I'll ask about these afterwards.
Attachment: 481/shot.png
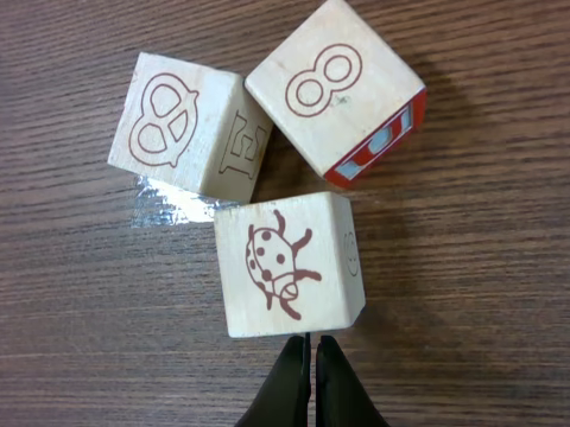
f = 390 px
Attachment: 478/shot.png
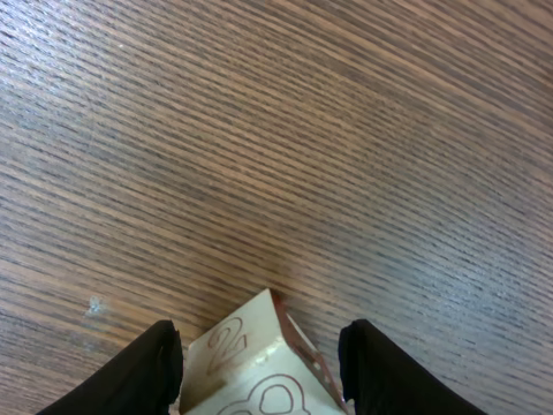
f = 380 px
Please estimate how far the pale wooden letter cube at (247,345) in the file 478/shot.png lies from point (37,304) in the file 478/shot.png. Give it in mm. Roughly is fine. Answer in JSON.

{"value_mm": 65}

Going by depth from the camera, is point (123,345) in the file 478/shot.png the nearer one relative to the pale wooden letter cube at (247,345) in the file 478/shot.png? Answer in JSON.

{"value": false}

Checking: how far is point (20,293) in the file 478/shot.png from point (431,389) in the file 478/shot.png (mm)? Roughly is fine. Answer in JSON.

{"value_mm": 108}

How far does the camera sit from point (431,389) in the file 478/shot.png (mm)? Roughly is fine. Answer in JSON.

{"value_mm": 61}

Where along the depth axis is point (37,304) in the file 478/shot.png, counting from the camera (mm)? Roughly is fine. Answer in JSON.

{"value_mm": 106}

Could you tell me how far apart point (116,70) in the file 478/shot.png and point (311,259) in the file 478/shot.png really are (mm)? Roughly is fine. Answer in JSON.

{"value_mm": 76}

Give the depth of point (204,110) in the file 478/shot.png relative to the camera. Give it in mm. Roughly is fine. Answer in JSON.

{"value_mm": 102}

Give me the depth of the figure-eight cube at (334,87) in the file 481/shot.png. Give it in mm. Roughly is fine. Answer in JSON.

{"value_mm": 85}

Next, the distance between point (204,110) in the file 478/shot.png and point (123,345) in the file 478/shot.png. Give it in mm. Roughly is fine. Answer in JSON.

{"value_mm": 74}

